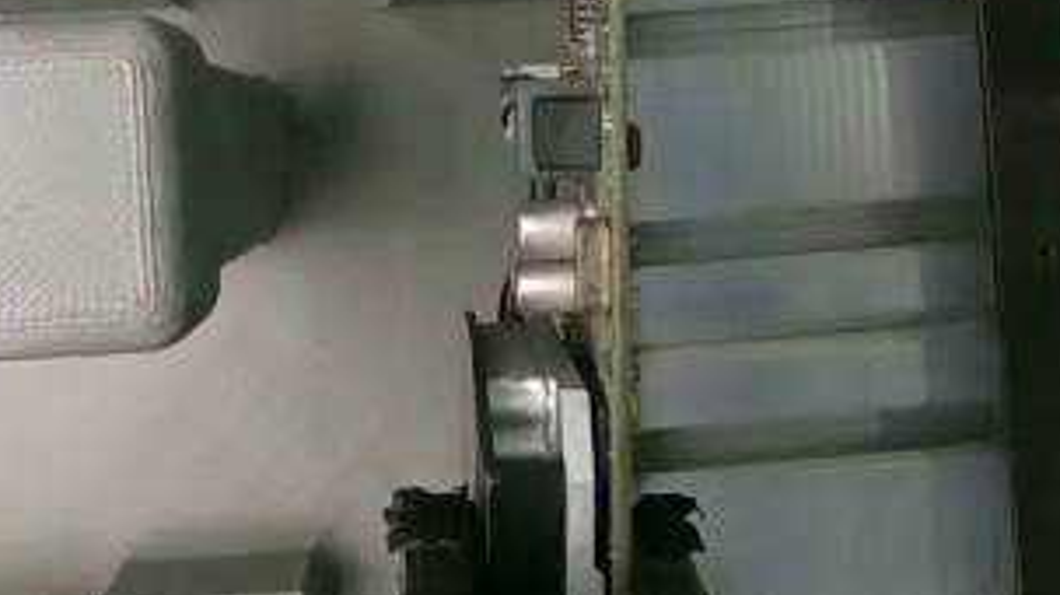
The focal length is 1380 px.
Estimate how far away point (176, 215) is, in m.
0.118
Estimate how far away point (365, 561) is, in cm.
25.9
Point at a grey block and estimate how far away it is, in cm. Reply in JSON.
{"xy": [64, 176], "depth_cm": 11.5}
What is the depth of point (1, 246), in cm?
11.5
